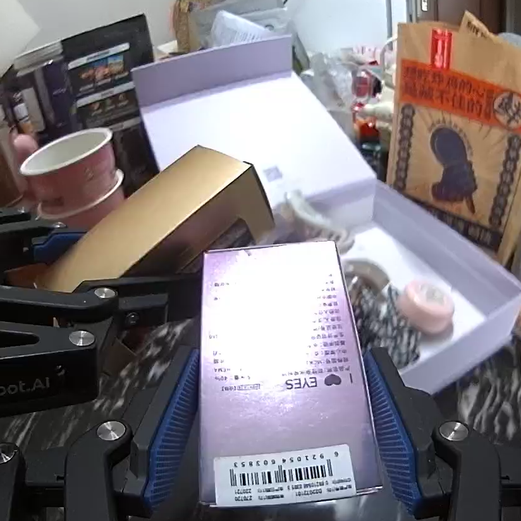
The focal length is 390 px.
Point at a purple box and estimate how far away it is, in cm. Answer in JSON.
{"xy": [285, 411], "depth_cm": 10.4}
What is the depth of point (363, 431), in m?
0.099
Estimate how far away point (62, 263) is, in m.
0.146
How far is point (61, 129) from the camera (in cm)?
36.6
